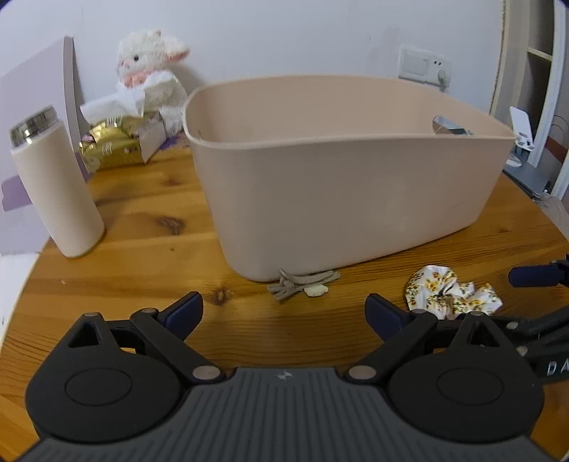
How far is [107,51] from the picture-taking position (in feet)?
1.288

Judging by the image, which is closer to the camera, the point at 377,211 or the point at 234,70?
the point at 377,211

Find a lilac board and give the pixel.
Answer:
(32, 107)

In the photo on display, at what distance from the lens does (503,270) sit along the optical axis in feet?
0.657

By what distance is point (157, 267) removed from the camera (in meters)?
0.215

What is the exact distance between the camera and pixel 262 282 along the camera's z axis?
20.5cm

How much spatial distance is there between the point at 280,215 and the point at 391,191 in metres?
0.070

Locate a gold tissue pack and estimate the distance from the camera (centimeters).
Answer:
(114, 146), 34.3 centimeters

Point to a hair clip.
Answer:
[302, 283]

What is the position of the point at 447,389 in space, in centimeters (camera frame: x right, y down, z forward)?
(3.9, 3.8, 4.6)

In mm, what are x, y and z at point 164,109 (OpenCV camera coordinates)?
(-219, -222, 414)

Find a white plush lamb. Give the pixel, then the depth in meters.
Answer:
(153,71), 0.379 meters

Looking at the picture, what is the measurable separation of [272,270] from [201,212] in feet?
0.426

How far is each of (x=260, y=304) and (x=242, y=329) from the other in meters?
0.025

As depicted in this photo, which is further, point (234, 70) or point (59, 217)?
point (234, 70)

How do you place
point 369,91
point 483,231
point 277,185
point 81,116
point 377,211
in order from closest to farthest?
point 277,185 < point 377,211 < point 483,231 < point 369,91 < point 81,116

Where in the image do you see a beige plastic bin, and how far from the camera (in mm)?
(341,171), 132 mm

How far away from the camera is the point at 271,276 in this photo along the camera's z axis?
189mm

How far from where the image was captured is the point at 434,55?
49.7cm

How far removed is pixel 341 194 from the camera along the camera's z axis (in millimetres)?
144

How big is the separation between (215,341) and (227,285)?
1.93 inches

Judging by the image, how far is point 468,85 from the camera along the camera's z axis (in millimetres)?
556
